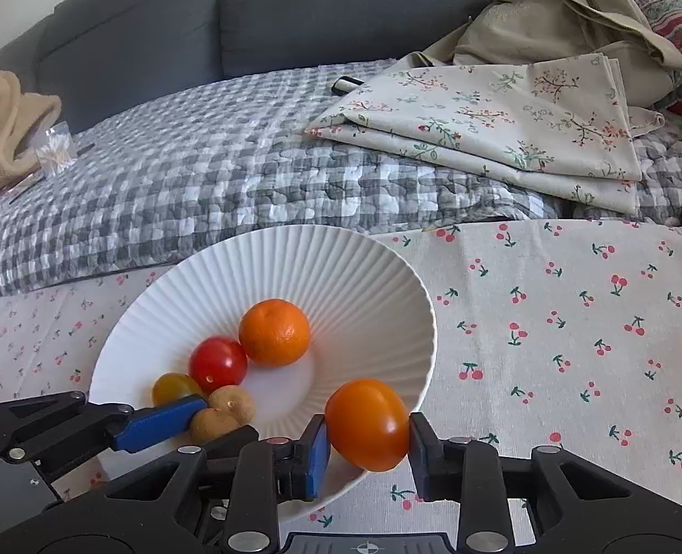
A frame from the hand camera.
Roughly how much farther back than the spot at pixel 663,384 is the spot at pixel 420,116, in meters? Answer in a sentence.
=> Relative to the spot at pixel 663,384, the spot at pixel 420,116 is further back by 0.166 metres.
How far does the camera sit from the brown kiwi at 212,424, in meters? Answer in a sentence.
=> Along the camera's viewing axis, the brown kiwi at 212,424 is 0.183 metres out.
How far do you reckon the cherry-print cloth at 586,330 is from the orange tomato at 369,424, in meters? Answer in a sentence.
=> The distance separating the cherry-print cloth at 586,330 and the orange tomato at 369,424 is roughly 0.179 metres.
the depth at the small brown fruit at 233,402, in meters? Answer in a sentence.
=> The estimated depth of the small brown fruit at 233,402 from the camera is 0.201 metres.
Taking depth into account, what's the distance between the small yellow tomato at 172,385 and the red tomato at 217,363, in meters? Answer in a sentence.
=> A string stretched from the small yellow tomato at 172,385 to the red tomato at 217,363 would measure 0.030 metres.
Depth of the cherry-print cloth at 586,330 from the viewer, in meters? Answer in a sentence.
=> As far as I can tell, the cherry-print cloth at 586,330 is 0.223 metres from the camera.
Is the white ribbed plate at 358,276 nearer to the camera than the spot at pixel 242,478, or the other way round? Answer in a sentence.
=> Out of the spot at pixel 242,478 and the white ribbed plate at 358,276, closest to the camera is the spot at pixel 242,478.
